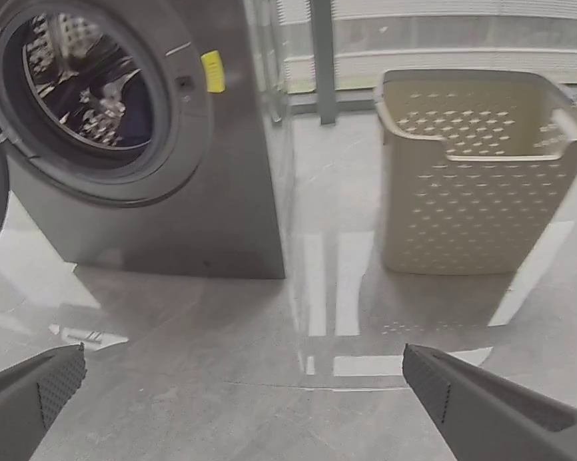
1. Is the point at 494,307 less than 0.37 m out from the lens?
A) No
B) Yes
A) No
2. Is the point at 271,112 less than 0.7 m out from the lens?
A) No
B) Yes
B) Yes
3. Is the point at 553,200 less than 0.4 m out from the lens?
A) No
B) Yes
A) No
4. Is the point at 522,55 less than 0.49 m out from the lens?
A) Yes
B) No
B) No
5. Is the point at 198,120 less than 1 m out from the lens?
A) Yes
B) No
A) Yes
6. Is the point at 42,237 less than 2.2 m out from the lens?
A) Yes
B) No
A) Yes
